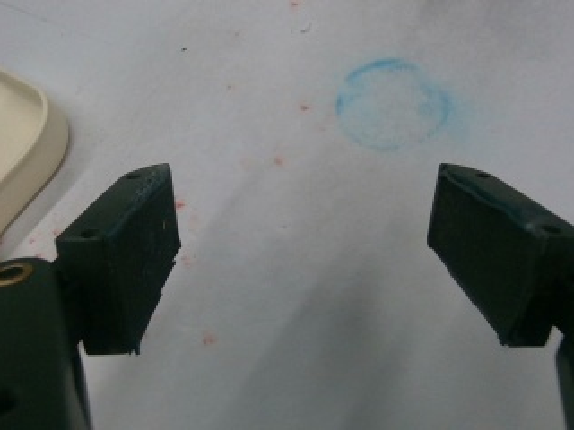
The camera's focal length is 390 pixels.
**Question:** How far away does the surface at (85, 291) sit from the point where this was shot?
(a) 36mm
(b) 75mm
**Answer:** b

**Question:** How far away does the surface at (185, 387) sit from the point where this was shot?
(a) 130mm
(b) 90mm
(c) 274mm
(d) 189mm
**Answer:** a

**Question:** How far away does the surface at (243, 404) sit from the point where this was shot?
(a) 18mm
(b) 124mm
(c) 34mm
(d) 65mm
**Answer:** b

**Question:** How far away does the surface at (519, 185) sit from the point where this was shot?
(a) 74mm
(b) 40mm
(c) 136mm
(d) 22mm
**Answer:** c

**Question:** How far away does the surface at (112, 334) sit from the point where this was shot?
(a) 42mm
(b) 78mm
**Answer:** b

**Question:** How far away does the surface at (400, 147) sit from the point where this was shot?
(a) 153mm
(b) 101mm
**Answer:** a

